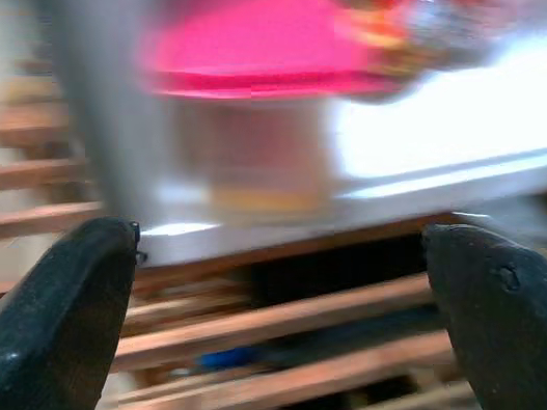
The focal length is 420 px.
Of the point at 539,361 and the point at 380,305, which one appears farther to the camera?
the point at 380,305

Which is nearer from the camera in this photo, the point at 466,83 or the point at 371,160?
the point at 371,160

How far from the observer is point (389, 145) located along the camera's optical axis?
0.223 metres

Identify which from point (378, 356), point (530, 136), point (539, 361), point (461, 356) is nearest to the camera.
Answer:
point (539, 361)

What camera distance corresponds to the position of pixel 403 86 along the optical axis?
0.248 m

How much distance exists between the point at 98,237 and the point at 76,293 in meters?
0.015

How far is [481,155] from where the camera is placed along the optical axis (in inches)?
8.89

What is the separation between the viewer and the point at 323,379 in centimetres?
18.3

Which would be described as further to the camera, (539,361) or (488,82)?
(488,82)

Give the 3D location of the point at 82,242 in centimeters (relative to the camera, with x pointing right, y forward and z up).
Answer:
(-3.5, 7.5, -0.7)

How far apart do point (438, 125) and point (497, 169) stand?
0.040 metres

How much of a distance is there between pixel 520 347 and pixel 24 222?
23.6cm

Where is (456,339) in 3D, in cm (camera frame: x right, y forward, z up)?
(3.8, 9.0, -2.8)

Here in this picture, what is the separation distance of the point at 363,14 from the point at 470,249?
198 mm

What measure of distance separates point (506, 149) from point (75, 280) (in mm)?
230

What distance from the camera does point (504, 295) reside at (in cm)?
7.2

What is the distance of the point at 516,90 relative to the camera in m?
0.267

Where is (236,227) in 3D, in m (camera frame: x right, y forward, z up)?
(-0.018, 0.194, -0.011)

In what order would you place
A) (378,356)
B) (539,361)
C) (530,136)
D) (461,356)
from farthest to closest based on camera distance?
(530,136) > (378,356) > (461,356) > (539,361)

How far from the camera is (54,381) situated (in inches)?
2.35

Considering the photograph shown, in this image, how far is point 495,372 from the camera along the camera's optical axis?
0.252 feet

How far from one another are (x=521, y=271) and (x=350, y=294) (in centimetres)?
13.9

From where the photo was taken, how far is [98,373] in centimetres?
7.6
